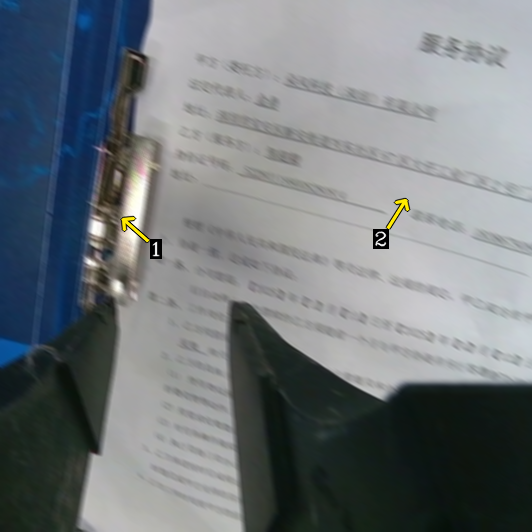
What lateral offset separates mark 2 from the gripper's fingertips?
Roughly 8.6 cm to the right for mark 2.

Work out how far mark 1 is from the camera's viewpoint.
The camera is 21.8 cm from mark 1.

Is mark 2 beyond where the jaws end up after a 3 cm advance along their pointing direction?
yes

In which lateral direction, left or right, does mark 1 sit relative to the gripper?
Left, that's it.

